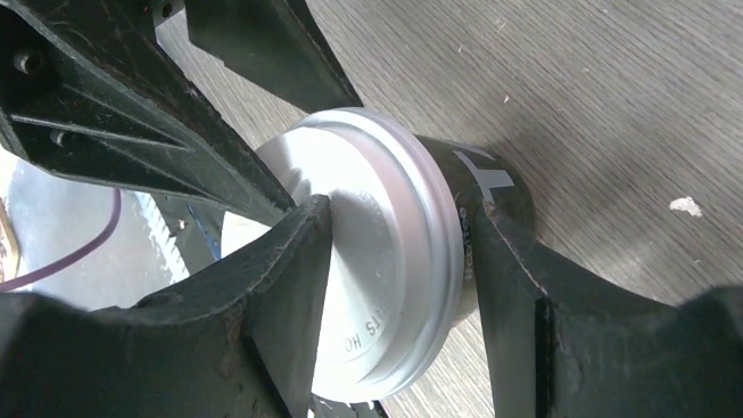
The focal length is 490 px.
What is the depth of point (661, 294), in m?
0.18
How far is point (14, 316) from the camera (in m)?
0.03
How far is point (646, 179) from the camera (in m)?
0.18
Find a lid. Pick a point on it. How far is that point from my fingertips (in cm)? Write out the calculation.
Where the fingertips would meet: pixel (401, 210), depth ≈ 14.9 cm
Lid: pixel (348, 156), depth ≈ 13.8 cm
Forward = object depth - fingertip depth = 13.8 - 14.9 = -1.1 cm
Right of the fingertips ≈ -1.5 cm
Down from the fingertips ≈ -1.6 cm
Straight-line distance = √(forward² + right² + down²) = √((-1.1)² + (-1.5)² + (-1.6)²) = 2.5 cm
